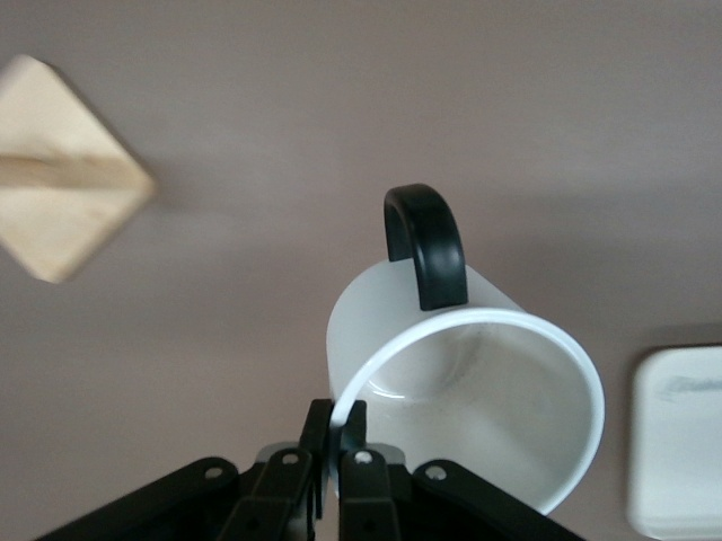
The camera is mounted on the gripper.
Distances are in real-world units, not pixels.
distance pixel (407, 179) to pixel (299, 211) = 4.4 in
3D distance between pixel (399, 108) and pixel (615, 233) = 9.6 in
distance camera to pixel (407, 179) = 16.7 in
